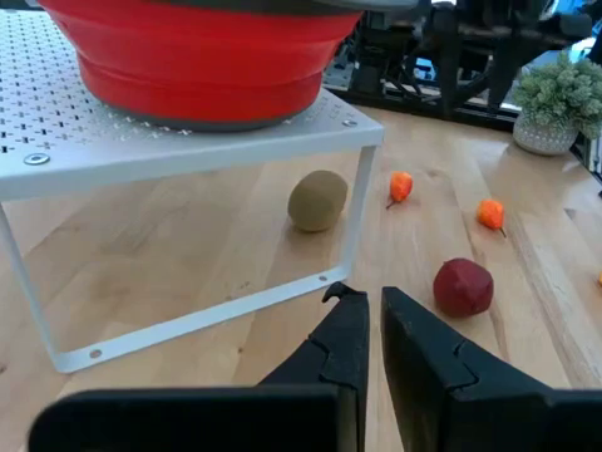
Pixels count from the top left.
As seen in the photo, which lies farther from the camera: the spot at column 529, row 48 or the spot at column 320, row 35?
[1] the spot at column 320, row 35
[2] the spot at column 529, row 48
2
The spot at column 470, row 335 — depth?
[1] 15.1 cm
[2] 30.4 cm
2
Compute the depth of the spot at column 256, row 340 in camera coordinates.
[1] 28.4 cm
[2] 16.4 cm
1
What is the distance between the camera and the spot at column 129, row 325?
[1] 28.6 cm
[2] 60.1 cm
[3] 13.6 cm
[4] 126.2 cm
1
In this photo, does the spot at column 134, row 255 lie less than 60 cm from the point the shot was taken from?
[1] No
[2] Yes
2
